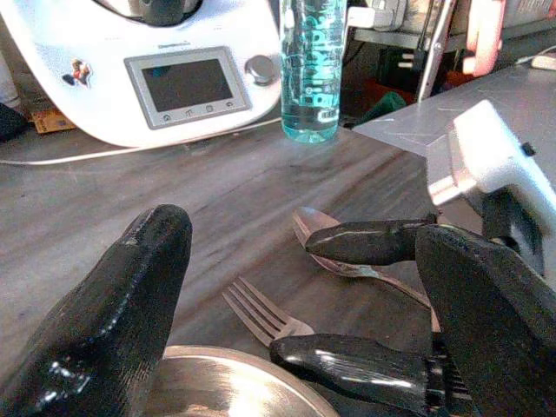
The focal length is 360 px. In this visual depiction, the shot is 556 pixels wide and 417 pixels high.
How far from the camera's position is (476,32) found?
1.620ft

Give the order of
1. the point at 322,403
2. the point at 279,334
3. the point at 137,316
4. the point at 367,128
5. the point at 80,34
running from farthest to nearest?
the point at 367,128
the point at 80,34
the point at 279,334
the point at 322,403
the point at 137,316

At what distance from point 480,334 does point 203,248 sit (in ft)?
0.712

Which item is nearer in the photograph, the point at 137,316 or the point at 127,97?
the point at 137,316

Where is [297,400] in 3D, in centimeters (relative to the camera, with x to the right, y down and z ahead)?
(0.7, 7.8, 14.2)

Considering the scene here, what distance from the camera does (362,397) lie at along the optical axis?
13.8cm

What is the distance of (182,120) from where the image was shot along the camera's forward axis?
1.276 feet

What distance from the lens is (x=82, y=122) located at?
34.8 centimetres

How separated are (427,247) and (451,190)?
0.047m

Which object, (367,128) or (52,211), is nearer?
(52,211)

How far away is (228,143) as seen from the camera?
426 millimetres

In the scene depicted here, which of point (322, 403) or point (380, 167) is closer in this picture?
point (322, 403)

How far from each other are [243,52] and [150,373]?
433mm

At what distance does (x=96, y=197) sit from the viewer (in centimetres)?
32.8

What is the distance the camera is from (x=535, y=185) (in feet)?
0.388

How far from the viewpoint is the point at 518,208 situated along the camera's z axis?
0.121 m

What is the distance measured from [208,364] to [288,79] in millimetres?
318

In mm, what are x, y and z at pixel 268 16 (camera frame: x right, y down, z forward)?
(-15, -253, 465)

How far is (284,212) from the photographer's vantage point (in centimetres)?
30.6

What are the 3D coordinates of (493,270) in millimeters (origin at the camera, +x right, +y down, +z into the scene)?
(43, 13, 70)

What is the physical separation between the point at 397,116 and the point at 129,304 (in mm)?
511

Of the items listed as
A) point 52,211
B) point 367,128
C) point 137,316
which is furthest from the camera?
point 367,128

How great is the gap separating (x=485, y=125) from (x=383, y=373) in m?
0.102
